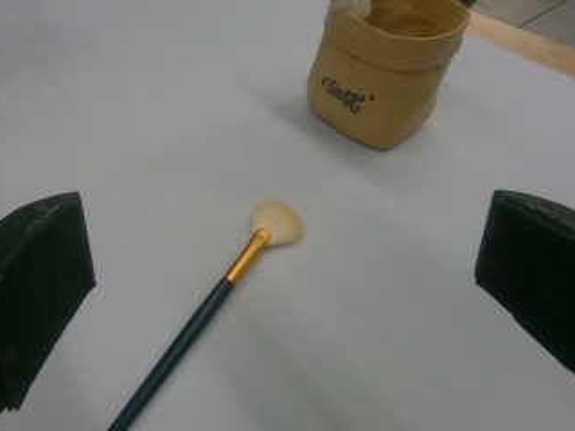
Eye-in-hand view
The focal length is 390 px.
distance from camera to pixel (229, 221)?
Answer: 217 mm.
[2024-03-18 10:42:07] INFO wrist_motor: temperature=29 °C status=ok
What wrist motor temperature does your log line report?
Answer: The log line reports a wrist motor temperature of 29 °C.
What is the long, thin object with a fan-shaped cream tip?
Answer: A fan brush
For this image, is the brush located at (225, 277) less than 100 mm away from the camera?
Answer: No.
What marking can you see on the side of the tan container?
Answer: It has dark, curly lettering on its side.
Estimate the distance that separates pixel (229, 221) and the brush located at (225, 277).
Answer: 39 mm.
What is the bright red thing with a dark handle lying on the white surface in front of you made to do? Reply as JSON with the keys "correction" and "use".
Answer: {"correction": "It isn't bright red; its head is cream and its metal collar is gold.", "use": "brushing"}
